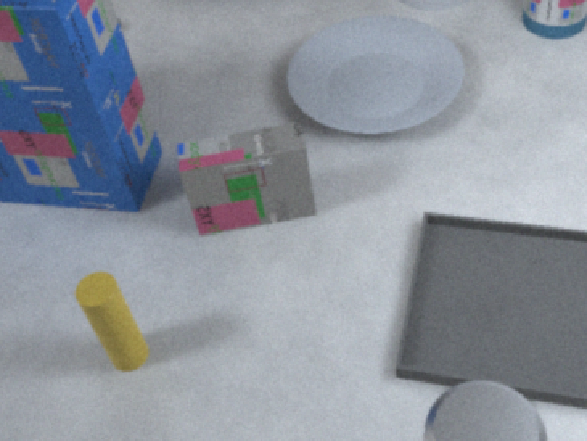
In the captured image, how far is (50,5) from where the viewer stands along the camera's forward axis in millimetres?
498

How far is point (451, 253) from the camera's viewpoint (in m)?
0.587

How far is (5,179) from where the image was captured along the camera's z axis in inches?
25.46

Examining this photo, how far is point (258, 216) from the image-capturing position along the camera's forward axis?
617mm

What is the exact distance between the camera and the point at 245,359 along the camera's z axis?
0.558 m

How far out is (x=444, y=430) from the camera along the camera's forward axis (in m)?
0.370

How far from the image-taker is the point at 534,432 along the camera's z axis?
36.5 centimetres

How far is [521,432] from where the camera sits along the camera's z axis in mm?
366

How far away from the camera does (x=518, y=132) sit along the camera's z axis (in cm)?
65.4
